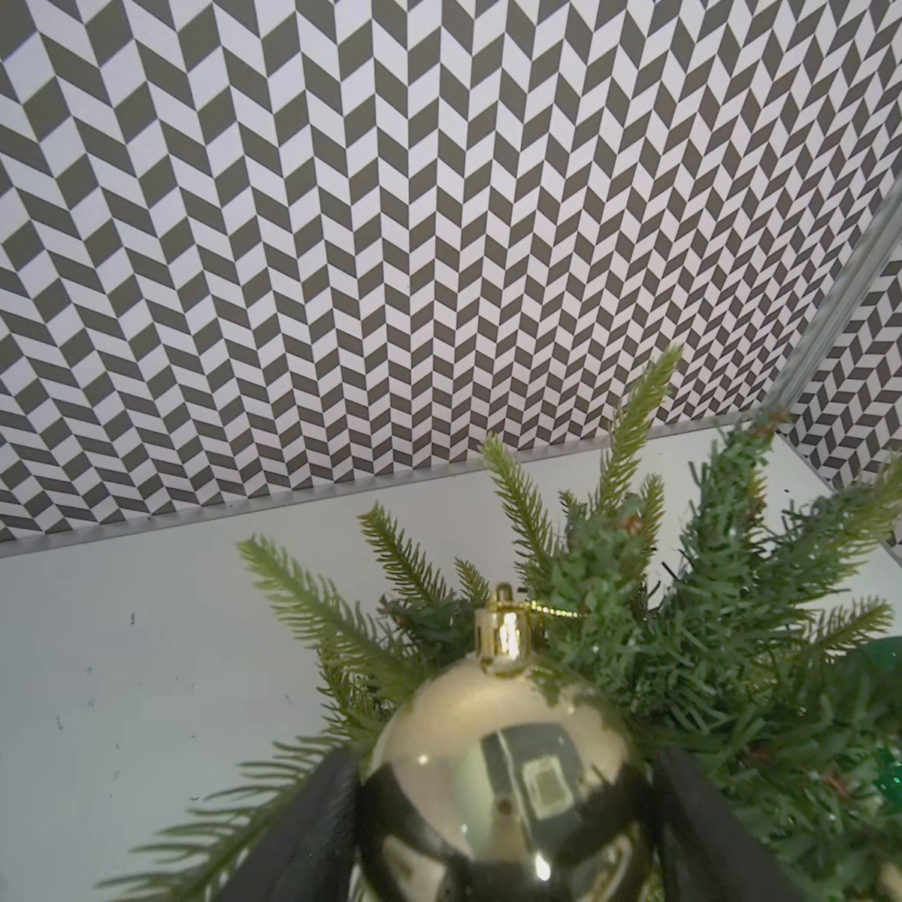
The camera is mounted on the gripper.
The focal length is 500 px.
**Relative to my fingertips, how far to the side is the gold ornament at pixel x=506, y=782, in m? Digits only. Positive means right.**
+0.005

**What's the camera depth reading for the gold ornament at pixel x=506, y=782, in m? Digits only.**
0.080

